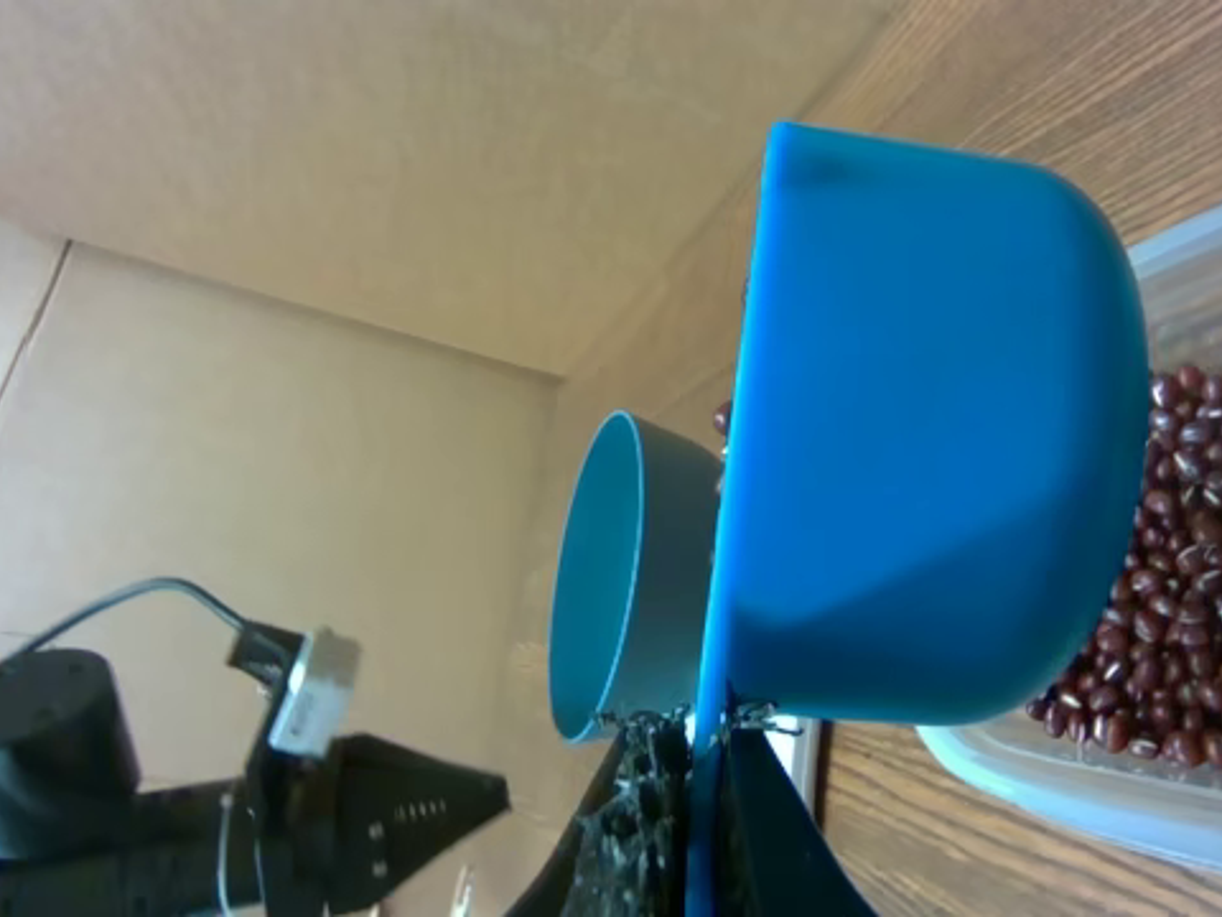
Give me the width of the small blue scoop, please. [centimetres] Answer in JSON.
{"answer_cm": 4.8}
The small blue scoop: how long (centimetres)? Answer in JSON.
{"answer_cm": 7.0}
